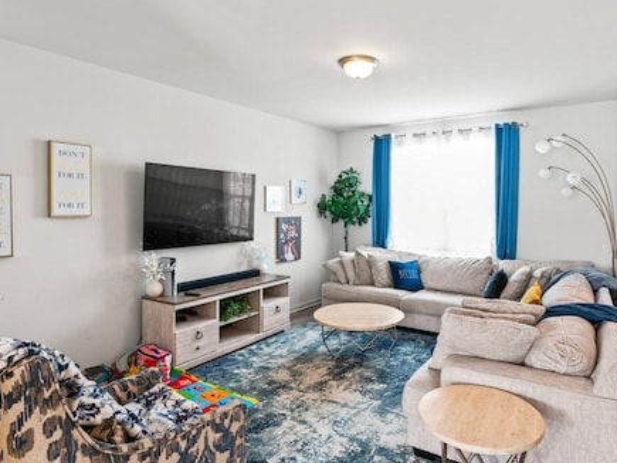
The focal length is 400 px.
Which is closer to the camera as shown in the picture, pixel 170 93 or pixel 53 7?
pixel 53 7

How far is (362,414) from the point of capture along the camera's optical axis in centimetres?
285

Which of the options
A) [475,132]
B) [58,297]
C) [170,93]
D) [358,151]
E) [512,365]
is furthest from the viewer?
[358,151]

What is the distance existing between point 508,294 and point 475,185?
1562 millimetres

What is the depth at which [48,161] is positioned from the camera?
3.27 meters

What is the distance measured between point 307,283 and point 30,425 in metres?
4.60

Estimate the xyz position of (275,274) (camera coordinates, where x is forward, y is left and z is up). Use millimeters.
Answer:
(5096, 377, -536)

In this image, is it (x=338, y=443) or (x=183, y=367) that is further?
(x=183, y=367)

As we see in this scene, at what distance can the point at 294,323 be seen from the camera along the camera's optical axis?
5118 mm

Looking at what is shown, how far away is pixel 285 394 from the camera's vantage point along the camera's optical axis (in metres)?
3.21

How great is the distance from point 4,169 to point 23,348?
232cm

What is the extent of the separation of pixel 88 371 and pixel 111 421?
220cm

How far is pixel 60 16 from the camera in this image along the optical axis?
2619mm

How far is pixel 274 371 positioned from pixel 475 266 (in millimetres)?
2673

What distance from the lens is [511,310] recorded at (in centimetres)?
234

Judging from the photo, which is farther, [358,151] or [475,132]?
[358,151]

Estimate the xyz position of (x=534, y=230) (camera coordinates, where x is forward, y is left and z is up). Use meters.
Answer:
(4.61, -2.77, 0.01)

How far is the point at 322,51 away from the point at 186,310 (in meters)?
2.76

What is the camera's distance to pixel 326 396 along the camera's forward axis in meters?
3.12

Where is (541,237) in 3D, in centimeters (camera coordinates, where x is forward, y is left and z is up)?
(456, -283, -8)

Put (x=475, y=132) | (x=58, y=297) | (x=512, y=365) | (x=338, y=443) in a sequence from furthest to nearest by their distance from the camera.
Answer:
(x=475, y=132) > (x=58, y=297) > (x=338, y=443) > (x=512, y=365)

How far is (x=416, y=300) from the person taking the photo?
4.53 meters

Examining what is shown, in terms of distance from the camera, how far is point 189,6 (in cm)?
240
